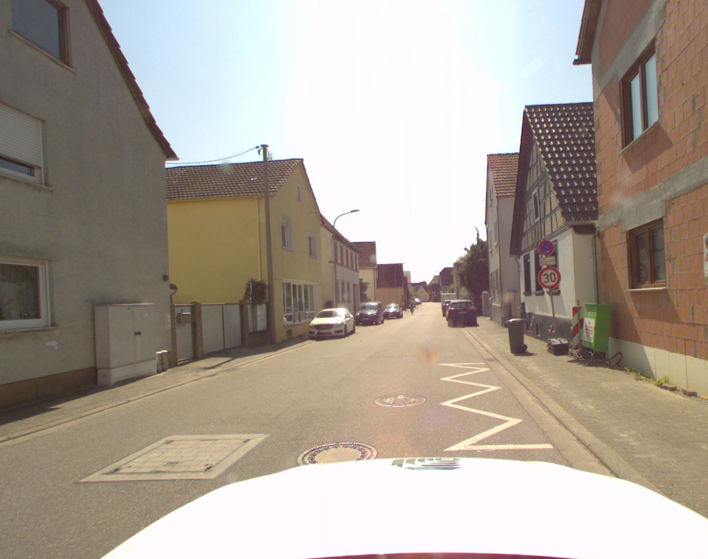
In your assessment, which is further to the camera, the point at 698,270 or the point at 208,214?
the point at 208,214

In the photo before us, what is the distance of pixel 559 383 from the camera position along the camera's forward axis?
6.68 m

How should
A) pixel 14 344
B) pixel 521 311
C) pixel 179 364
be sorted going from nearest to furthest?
pixel 14 344
pixel 179 364
pixel 521 311

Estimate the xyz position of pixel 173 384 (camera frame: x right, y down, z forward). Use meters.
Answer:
(-3.82, 2.28, 9.80)

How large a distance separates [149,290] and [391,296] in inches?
2680

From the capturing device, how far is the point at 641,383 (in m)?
6.14

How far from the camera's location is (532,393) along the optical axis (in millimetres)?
6286

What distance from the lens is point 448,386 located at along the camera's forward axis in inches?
283

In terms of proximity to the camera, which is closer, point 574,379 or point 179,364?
point 574,379

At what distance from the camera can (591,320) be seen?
8.36 meters

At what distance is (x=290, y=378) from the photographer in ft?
30.7

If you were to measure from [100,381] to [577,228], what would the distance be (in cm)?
1159

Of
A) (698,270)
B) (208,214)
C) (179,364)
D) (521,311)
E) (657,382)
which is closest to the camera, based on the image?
(698,270)

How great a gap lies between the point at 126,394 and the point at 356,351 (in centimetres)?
680

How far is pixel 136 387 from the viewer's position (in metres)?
9.80

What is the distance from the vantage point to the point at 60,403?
8651mm

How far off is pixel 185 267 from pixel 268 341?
17.2ft

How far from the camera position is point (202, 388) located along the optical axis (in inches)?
359

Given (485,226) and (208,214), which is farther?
(485,226)

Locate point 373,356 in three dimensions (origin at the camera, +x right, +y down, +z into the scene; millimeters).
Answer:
(644, 2208, 12066)

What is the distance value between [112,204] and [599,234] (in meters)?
11.5

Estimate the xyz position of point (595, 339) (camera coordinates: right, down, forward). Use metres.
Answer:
(5.14, 1.26, 8.14)

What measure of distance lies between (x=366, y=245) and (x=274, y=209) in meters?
43.6
